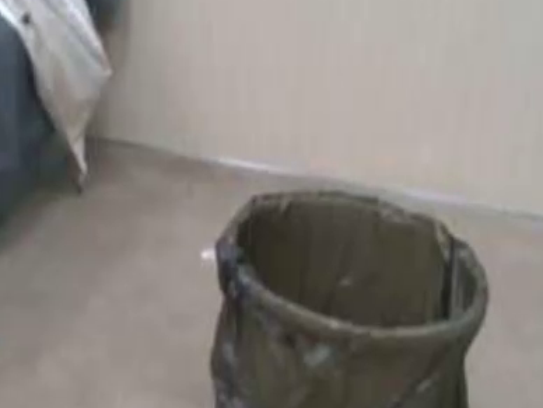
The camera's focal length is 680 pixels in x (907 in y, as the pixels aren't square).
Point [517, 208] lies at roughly 1608 millimeters from the camera.
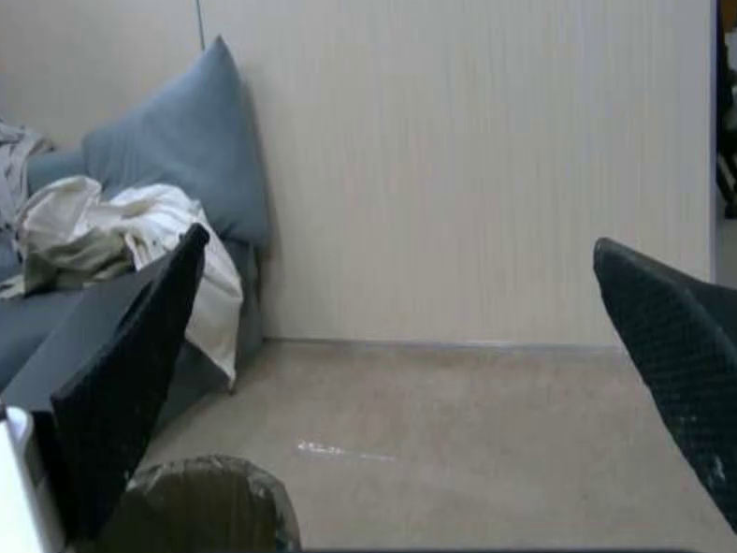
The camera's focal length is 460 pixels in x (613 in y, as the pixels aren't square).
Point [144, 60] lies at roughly 1446 millimeters from the camera.
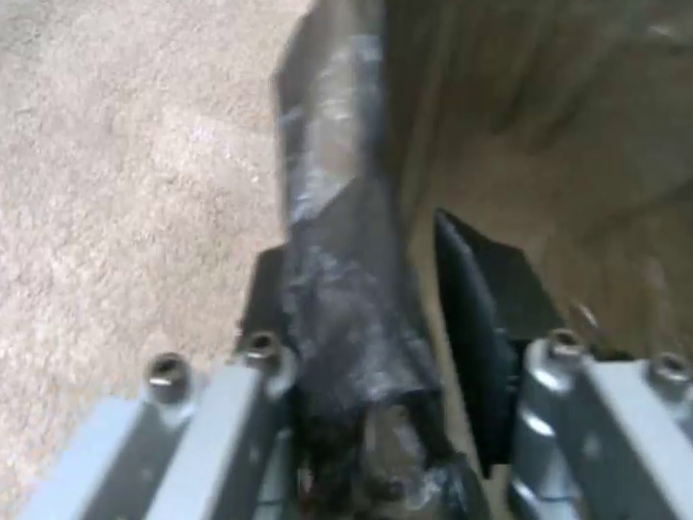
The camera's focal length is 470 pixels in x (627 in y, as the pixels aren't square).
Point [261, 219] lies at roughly 332 millimeters from the camera.
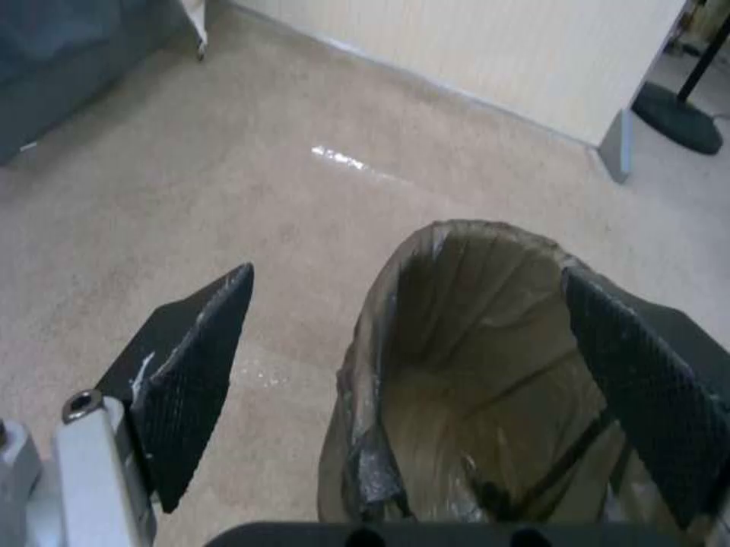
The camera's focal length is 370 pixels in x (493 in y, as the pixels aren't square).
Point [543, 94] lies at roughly 1051 millimeters from the camera.
